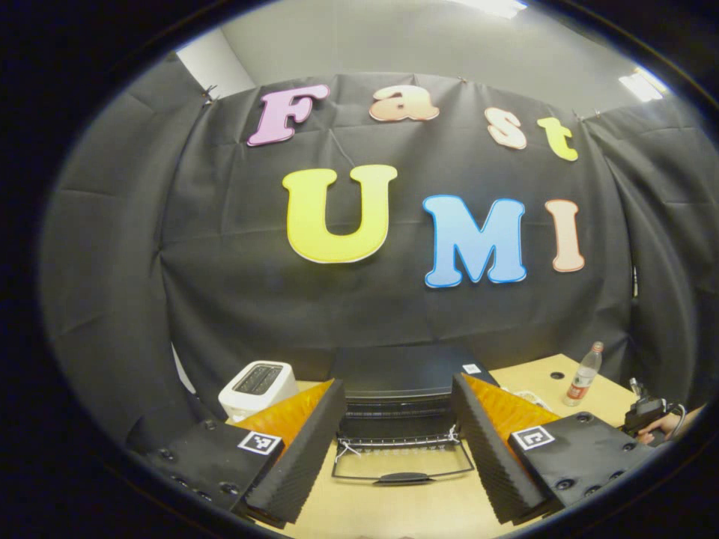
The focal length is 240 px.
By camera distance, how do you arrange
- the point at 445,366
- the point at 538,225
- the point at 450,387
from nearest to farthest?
the point at 450,387
the point at 445,366
the point at 538,225

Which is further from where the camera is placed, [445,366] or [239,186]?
[239,186]

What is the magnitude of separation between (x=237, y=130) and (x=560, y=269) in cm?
136.9

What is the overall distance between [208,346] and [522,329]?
1130mm

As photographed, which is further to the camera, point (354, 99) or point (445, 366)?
point (354, 99)

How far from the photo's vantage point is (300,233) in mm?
688

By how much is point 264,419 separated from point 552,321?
0.965 meters

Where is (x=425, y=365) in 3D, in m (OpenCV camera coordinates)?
(0.144, 0.247, 0.484)

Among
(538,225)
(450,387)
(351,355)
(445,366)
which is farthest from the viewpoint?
(538,225)

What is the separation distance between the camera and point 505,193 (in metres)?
0.663

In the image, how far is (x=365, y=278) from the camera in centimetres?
69.7

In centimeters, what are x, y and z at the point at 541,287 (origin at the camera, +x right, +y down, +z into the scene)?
(63.5, 7.1, 65.9)

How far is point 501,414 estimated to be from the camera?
0.251 ft

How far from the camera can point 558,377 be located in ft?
1.678

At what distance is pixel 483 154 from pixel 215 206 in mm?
943

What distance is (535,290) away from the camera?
0.662 meters

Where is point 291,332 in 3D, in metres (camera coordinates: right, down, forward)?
(-0.219, 0.224, 0.715)

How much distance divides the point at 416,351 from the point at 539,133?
1.084 metres

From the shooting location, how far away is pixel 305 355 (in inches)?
28.47

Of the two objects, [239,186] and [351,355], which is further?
[239,186]

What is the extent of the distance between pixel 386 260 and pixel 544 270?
0.567 metres

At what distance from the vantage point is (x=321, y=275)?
698 millimetres

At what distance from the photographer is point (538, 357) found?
0.674m
